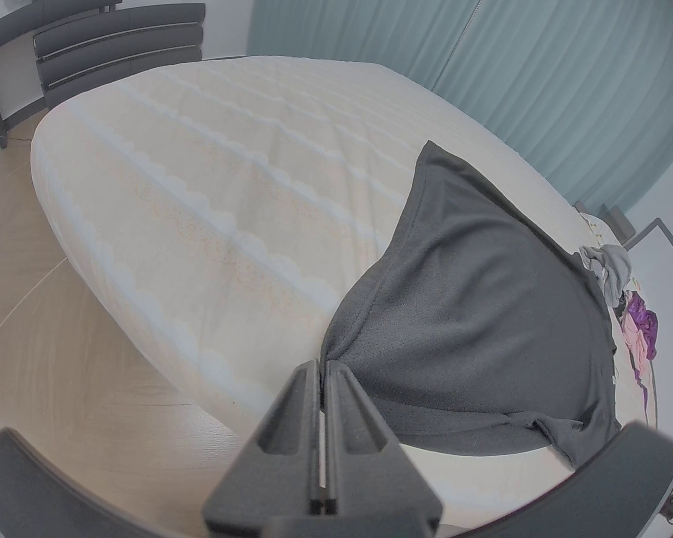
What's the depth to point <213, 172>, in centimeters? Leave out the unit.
16.8

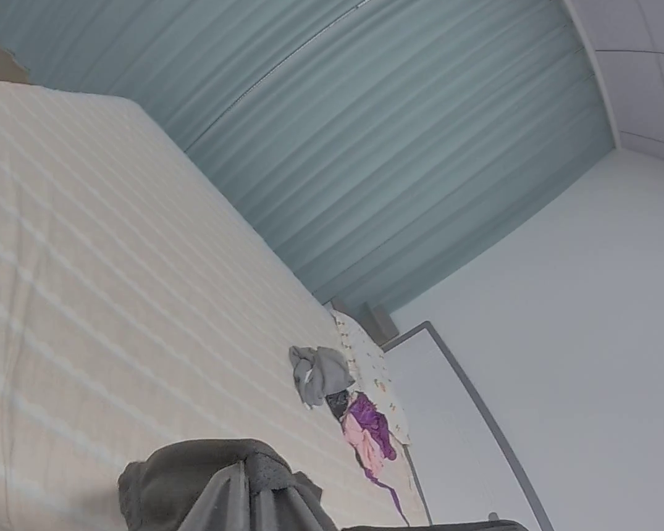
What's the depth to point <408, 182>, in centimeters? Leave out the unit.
195.2

